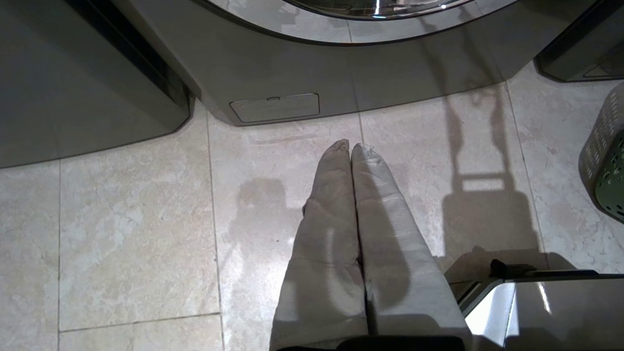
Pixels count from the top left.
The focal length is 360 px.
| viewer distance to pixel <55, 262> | 77.7 cm |
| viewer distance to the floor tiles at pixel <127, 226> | 77.8 cm |
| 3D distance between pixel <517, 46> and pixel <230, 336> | 75.8 cm |
